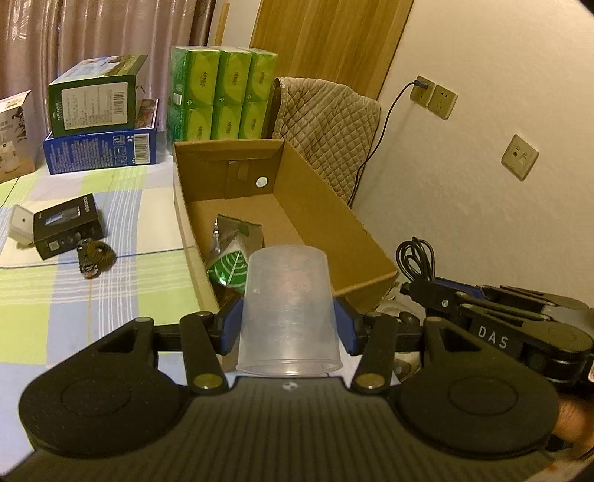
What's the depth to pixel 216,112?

~57.8 cm

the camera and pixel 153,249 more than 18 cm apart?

yes

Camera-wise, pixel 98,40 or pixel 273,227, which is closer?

pixel 273,227

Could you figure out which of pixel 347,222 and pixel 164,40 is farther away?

pixel 164,40

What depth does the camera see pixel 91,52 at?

~91.6 cm

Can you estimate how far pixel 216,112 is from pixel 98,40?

~111.6 cm

